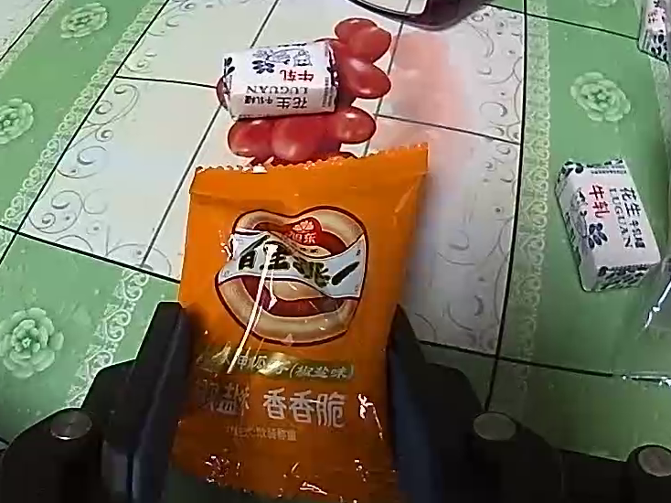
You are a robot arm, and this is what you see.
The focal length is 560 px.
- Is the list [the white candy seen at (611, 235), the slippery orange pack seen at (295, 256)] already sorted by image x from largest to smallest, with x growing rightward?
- yes
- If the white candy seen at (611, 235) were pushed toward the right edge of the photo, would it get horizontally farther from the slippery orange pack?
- yes
